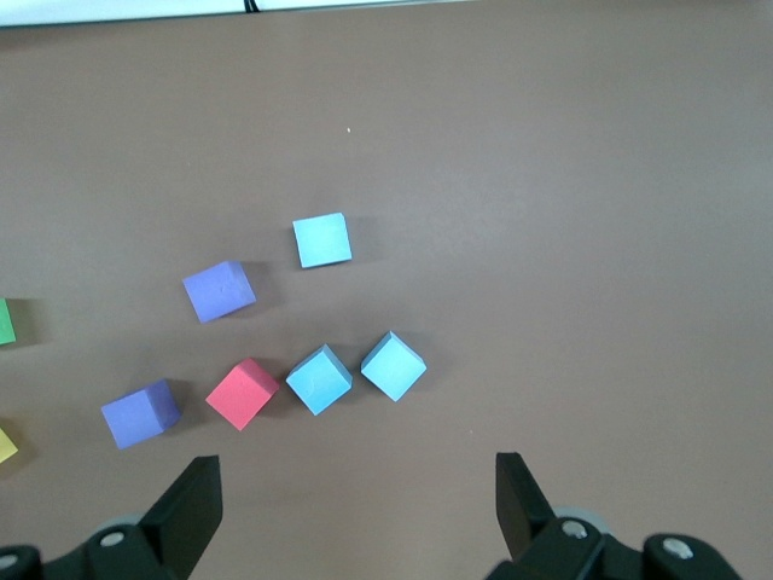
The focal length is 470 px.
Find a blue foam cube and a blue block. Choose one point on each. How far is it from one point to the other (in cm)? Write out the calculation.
Blue foam cube: pixel (320, 380), depth ≈ 59.3 cm
Blue block: pixel (393, 367), depth ≈ 59.8 cm
Gap in the image plane ≈ 9.3 cm
Depth gap = 59.8 - 59.3 = 0.5 cm
Straight-line distance = √(gap in the image plane² + depth gap²) = √(9.3² + 0.5²) = 9.3 cm
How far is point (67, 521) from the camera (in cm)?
65.3
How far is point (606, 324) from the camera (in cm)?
65.6
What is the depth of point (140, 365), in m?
0.645
